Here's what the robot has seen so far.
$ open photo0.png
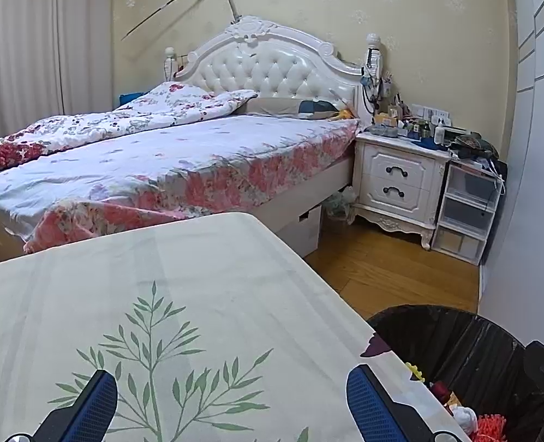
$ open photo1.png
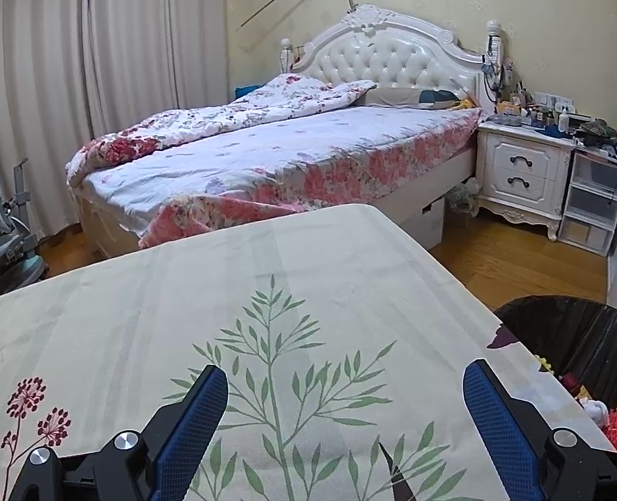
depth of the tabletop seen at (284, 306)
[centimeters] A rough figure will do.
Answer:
From the viewpoint of this photo, the tabletop seen at (284, 306) is 30cm away.
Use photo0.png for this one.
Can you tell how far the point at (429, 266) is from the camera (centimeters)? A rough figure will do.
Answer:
The point at (429, 266) appears at a camera distance of 162cm.
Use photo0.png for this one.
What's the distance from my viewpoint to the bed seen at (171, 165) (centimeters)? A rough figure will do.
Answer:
The distance between the lens and the bed seen at (171, 165) is 84cm.
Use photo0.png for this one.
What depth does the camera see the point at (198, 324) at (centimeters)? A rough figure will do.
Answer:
The photo places the point at (198, 324) at a depth of 27cm.
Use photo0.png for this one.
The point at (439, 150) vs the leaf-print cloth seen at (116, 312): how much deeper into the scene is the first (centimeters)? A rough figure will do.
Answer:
Measured from the camera, the point at (439, 150) sits behind the leaf-print cloth seen at (116, 312) by 135cm.
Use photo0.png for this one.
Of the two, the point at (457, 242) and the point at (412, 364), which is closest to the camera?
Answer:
Of the point at (457, 242) and the point at (412, 364), the camera is closer to the point at (412, 364).
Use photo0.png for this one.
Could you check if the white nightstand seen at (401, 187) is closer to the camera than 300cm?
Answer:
yep
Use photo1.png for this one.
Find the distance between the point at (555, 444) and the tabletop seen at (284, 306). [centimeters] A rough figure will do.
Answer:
The distance of the point at (555, 444) from the tabletop seen at (284, 306) is about 26cm.
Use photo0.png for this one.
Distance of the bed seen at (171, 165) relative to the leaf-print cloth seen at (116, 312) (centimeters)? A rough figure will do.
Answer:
The distance separating the leaf-print cloth seen at (116, 312) and the bed seen at (171, 165) is roughly 62cm.
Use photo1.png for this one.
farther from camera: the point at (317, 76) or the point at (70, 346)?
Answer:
Of the point at (317, 76) and the point at (70, 346), the camera is farther from the point at (317, 76).
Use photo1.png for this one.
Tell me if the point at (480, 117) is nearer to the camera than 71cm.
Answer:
nope
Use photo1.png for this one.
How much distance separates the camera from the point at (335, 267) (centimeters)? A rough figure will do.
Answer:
From the lens, the point at (335, 267) is about 35cm away.
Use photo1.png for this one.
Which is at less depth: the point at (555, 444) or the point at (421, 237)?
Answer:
Looking at the point at (555, 444) and the point at (421, 237), what sits nearer the lens is the point at (555, 444).
